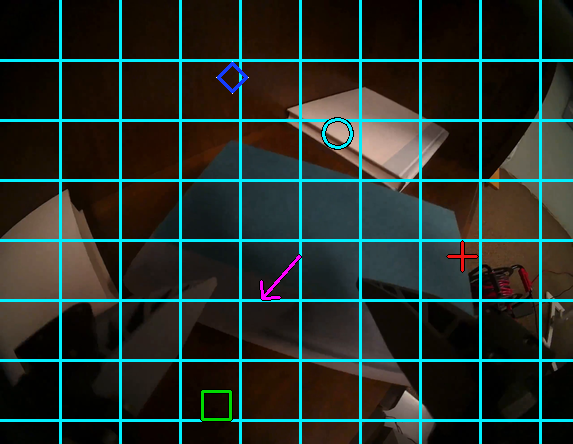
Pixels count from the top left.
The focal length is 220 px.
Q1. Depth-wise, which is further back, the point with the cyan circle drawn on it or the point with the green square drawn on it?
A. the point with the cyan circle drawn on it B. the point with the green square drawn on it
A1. A

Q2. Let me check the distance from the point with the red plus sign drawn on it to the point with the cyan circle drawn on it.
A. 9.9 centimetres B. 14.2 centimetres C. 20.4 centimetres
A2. C

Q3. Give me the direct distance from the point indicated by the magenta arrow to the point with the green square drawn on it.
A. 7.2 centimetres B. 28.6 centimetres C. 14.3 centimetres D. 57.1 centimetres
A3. A

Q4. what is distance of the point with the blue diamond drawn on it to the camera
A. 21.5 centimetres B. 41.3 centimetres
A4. A

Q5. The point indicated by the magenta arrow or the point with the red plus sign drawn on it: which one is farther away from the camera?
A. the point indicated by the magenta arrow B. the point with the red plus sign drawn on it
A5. B

